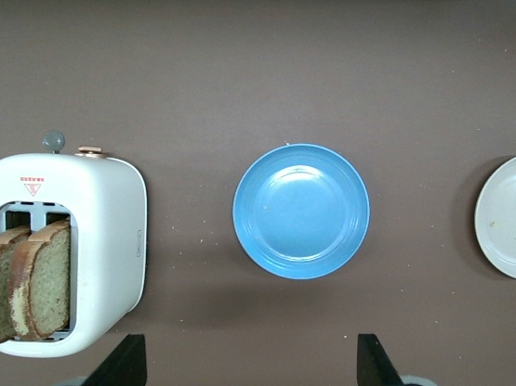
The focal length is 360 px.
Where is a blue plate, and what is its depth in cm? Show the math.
Position in the image: (302, 201)
Edge pixels: (233, 211), (369, 211)
Size in pixels = 369 − 233 = 136 px
Real size ≈ 19.8 cm
Depth = focal length × real size ÷ size in pixels = 360 × 19.8 ÷ 136 = 52.4 cm
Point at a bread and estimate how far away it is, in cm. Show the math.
Position in the image: (40, 266)
Edge pixels: (39, 231), (39, 339)
Size in pixels = 339 − 231 = 108 px
Real size ≈ 10.2 cm
Depth = focal length × real size ÷ size in pixels = 360 × 10.2 ÷ 108 = 34.0 cm
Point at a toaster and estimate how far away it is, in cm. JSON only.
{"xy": [37, 188], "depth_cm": 37.2}
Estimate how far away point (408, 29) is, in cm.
53.5
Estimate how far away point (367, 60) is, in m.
0.536
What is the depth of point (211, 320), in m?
0.557
